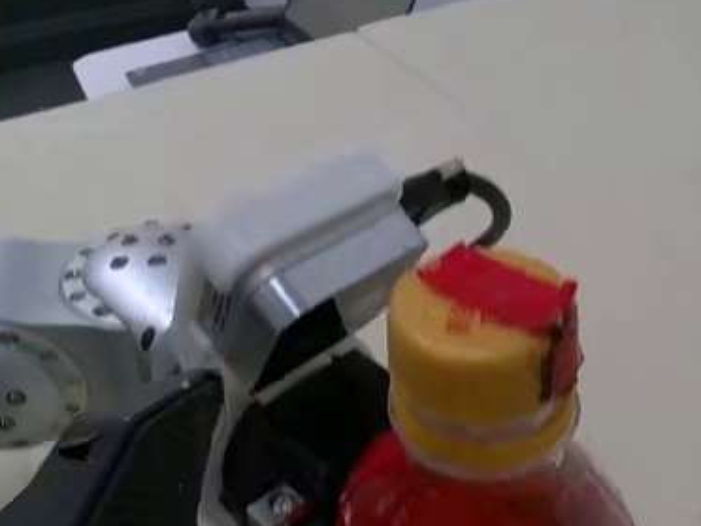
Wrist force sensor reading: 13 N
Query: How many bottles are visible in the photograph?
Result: There is one bottle visible.
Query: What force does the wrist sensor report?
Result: 13 N
Query: distance camera the cap at (485, 330)
Result: That's 100 mm.
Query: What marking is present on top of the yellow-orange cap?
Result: A strip of red tape
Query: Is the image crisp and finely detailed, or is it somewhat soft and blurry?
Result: The image is somewhat soft and blurry.
Query: Tell me whether the point at (16, 438) is closer to the camera than the point at (558, 325). Answer yes or no.
Result: no
